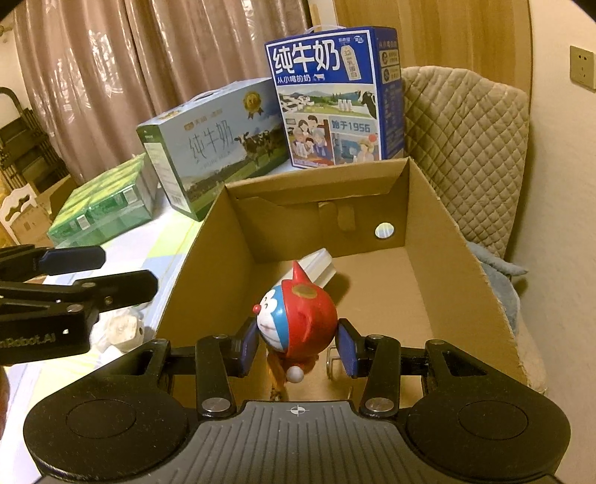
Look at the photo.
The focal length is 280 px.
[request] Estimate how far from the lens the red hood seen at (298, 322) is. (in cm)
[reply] 12.2 cm
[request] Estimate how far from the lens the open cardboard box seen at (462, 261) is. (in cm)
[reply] 17.7 cm
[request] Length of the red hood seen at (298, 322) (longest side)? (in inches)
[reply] 1.6 in
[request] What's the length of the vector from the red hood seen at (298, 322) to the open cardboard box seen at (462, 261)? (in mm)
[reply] 134 mm
